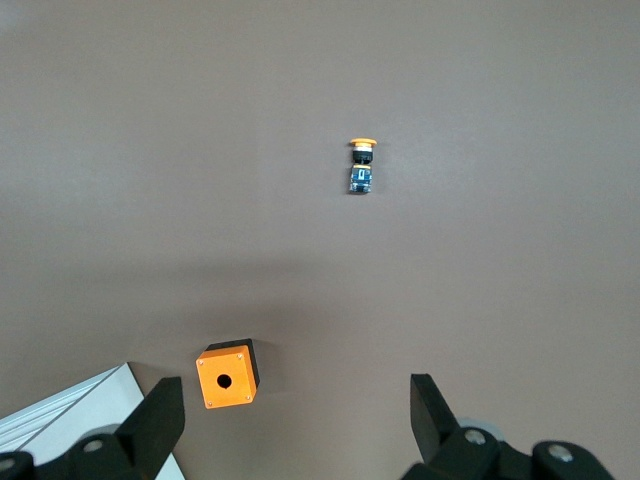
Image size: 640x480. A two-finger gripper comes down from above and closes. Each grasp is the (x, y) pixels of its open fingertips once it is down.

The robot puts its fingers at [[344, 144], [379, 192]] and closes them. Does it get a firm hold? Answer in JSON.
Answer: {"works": true}

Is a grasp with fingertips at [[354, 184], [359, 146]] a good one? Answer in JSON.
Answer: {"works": false, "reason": "too_narrow"}

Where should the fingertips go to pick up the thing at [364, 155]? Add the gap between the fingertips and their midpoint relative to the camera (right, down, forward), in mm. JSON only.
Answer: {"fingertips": [[346, 164], [376, 168]], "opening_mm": 47, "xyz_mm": [59, -113, 584]}

